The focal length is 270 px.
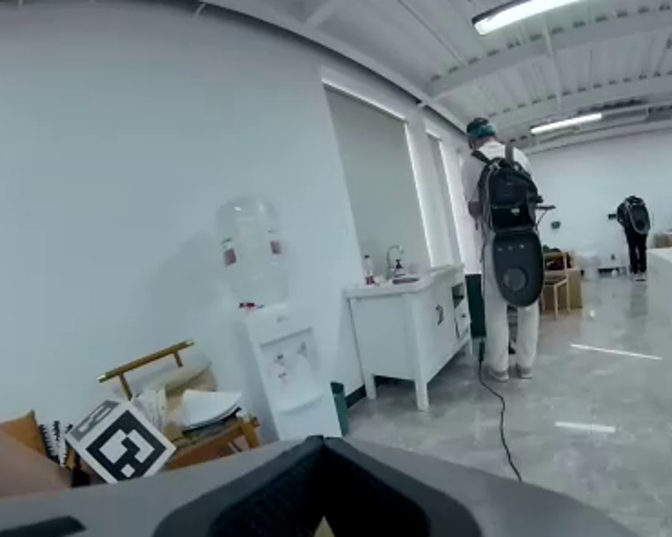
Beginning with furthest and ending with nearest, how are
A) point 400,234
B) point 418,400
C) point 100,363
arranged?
point 400,234
point 418,400
point 100,363

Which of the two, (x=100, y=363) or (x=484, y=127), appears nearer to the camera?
(x=100, y=363)

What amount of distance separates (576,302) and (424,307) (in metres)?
2.65

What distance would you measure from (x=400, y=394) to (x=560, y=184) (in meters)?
5.09

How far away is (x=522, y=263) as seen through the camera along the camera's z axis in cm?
149.2

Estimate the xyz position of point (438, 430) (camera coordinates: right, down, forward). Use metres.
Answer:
(0.577, 0.881, 1.301)

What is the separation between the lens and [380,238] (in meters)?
2.55

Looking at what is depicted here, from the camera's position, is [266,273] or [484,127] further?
[484,127]

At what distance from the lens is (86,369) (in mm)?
795

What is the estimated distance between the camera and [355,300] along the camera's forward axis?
183.0 centimetres

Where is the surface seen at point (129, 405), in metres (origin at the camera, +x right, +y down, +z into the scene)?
(-0.182, 0.116, 0.186)

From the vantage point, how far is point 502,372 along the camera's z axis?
5.428ft

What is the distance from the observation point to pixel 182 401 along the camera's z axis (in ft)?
1.88

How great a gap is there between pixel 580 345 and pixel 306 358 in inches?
91.08

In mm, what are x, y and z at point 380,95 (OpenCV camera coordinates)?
(474, -1850, 2713)

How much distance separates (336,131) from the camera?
235.6 centimetres

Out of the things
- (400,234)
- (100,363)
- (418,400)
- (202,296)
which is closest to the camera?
(100,363)

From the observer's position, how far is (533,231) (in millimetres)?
1446

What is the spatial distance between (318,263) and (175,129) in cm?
110.8

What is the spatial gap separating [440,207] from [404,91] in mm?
1560

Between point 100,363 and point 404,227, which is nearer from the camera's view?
point 100,363

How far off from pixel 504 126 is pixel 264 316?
16.599ft

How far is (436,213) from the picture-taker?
3.51m
